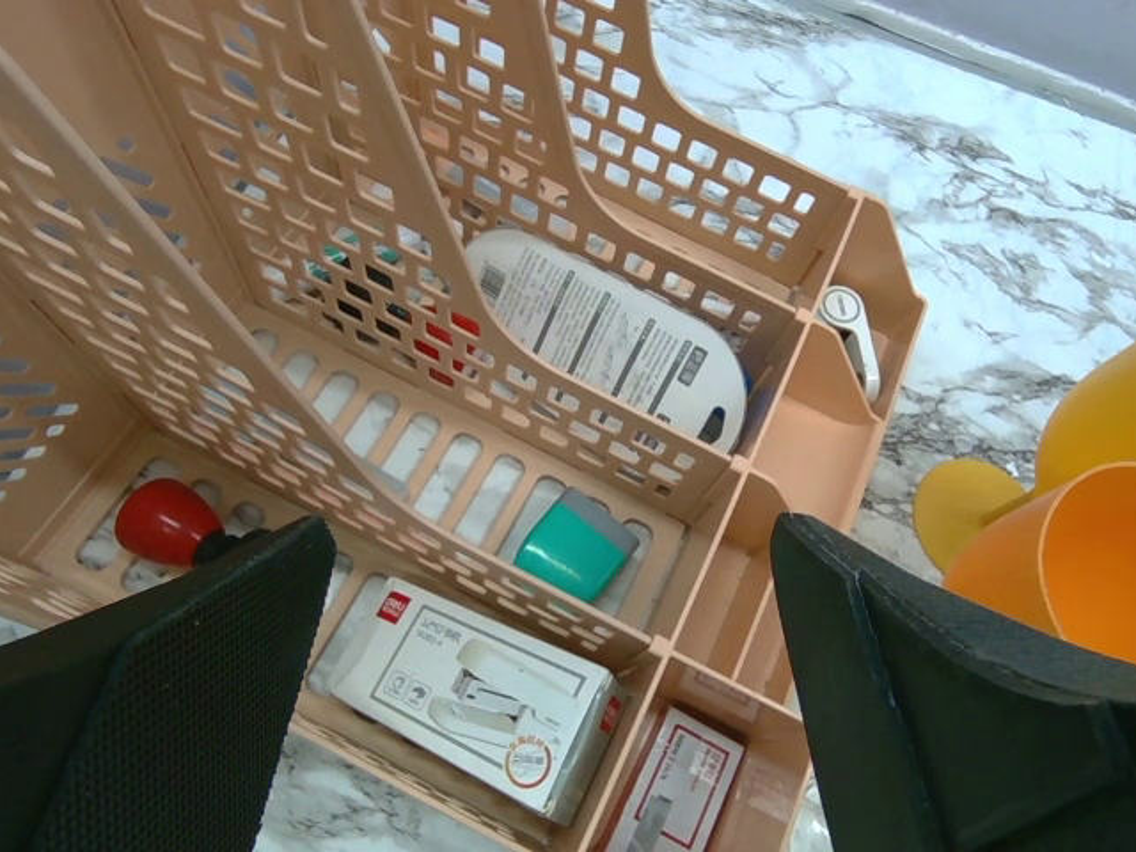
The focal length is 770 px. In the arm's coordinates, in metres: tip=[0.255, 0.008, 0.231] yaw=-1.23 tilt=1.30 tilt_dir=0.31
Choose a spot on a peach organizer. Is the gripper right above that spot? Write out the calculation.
Peach organizer: pixel (75, 196)
Spot straight below the gripper: (508, 653)
Error right in the image ≈ -0.106 m
Error up in the image ≈ 0.073 m
Image right, in the arm's axes = (cos(yaw), sin(yaw)) = (cos(-1.23), sin(-1.23)) = (0.334, -0.942)
Image up, in the arm's axes = (-sin(yaw), cos(yaw)) = (0.942, 0.334)
Move = error right × image right + error up × image up = -0.106 × (0.334, -0.942) + 0.073 × (0.942, 0.334) = (0.033, 0.124) m
New position = tip + move = (0.255, 0.008) + (0.033, 0.124) = (0.288, 0.132) m
Distance to move = √(0.033² + 0.124²) = 0.128 m
Lined up (within 0.02 m)? 0.128 ≥ 0.02, so no
